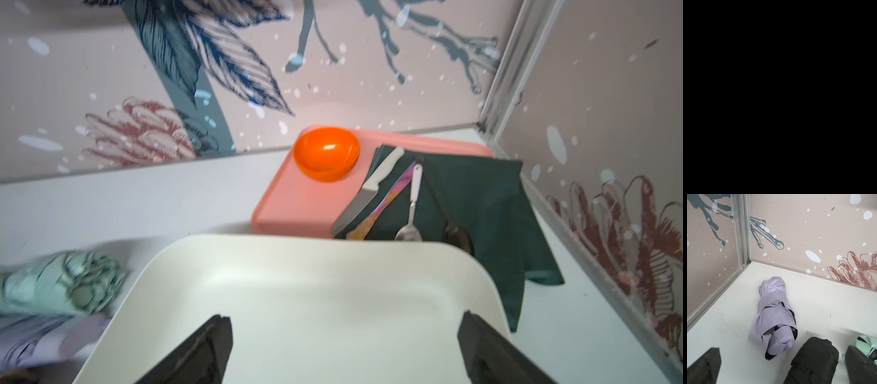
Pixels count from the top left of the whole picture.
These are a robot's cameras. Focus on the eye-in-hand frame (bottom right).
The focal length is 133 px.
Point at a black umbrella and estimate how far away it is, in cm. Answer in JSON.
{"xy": [811, 368], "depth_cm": 20.9}
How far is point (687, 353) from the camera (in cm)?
24.9
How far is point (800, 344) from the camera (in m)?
0.280
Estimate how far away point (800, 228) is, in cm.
45.9
